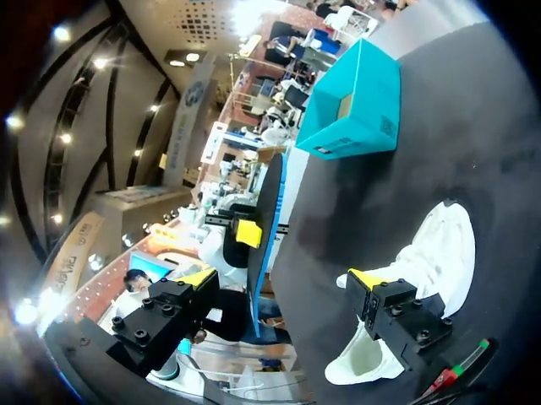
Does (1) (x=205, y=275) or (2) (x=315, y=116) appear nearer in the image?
(1) (x=205, y=275)

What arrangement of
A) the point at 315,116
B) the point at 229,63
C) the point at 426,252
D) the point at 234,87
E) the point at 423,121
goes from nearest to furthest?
the point at 426,252
the point at 423,121
the point at 315,116
the point at 229,63
the point at 234,87

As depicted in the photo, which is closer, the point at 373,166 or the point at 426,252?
the point at 426,252

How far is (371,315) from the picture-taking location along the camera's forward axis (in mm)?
69

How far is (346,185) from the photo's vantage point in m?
0.50

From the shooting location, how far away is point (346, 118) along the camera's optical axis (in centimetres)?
29.6

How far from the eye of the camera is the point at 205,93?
201.98 inches

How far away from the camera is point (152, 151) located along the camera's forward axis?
16.478ft

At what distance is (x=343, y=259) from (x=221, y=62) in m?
6.62

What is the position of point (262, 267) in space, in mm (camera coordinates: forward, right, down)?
(165, -20, 59)

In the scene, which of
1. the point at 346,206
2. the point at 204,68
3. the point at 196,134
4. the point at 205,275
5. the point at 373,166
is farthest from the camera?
the point at 196,134

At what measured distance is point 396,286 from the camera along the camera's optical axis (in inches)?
2.70

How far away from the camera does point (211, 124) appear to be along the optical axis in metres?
6.09

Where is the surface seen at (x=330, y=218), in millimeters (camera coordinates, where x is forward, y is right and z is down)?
(533, 149, 35)

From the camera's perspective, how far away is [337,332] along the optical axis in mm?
328

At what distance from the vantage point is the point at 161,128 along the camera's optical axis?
4954 millimetres

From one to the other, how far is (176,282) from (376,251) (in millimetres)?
353

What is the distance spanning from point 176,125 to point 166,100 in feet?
3.81

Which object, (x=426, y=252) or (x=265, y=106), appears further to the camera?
(x=265, y=106)

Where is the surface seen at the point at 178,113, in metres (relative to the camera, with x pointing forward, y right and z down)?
(5.181, -3.918, -3.559)

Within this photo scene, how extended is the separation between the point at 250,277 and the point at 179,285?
149mm

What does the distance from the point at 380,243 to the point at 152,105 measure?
6.58 meters

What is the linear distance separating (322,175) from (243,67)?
20.639ft
